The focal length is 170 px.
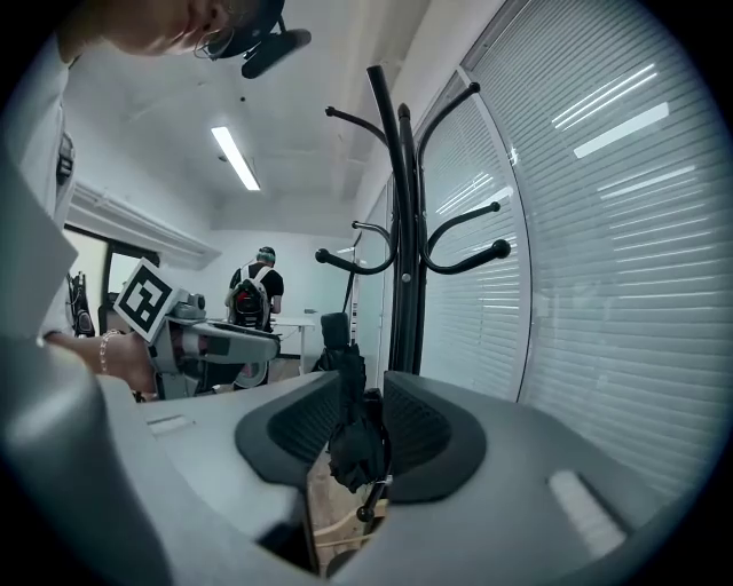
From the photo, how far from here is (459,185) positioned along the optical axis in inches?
26.70

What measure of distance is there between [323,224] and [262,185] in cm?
153.6

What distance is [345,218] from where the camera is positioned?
3.669m

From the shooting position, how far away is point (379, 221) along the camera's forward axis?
1846 mm

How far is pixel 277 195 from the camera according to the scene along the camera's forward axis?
132.13 inches

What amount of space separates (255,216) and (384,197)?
10.049ft

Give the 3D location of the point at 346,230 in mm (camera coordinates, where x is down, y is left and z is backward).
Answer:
(-1235, 393, -3664)

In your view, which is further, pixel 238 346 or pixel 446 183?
pixel 446 183

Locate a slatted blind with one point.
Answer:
[594, 228]

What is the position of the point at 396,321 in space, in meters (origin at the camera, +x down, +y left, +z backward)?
(0.055, -0.052, -0.272)

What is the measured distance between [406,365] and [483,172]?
30.20 inches

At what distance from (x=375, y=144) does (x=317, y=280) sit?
266.2 cm

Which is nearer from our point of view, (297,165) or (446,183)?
(446,183)

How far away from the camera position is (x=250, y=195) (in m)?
3.227

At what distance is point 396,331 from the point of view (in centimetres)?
27.0

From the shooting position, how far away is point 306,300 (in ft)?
11.190

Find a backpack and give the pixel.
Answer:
(252,291)

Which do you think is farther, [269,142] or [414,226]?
[269,142]

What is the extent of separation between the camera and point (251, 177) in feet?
6.901
